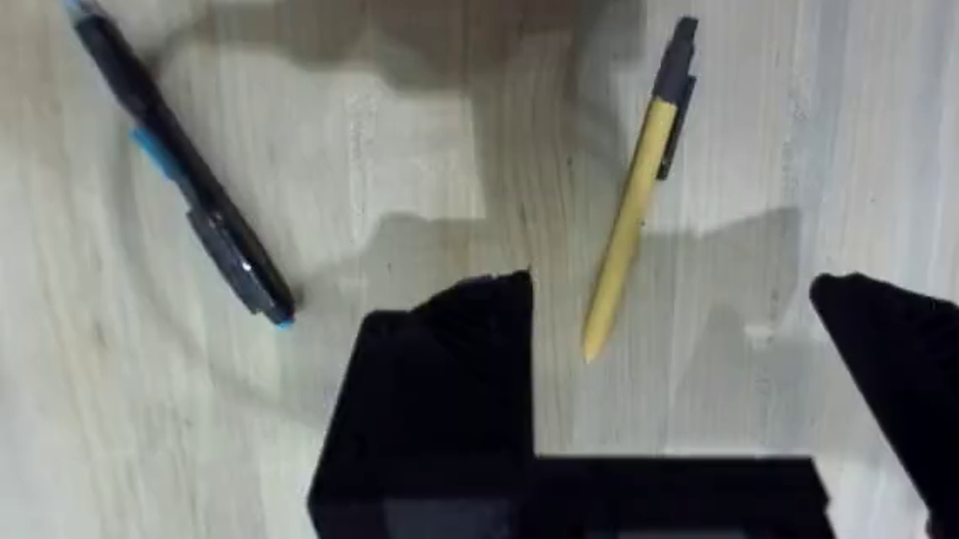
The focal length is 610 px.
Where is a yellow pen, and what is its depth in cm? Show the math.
Position in the image: (637, 194)
Opposite edges: (591, 359), (694, 19)
Span in pixels = √((694 - 591)² + (359 - 19)²) = 355 px
True span ≈ 14.8 cm
Distance from the camera = focal length · true span / span in pixels = 610 · 14.8 / 355 = 25.4 cm
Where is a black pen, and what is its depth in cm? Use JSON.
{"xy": [177, 160], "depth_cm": 22.8}
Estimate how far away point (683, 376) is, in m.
0.282
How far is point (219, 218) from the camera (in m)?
0.234
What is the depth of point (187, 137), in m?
0.233
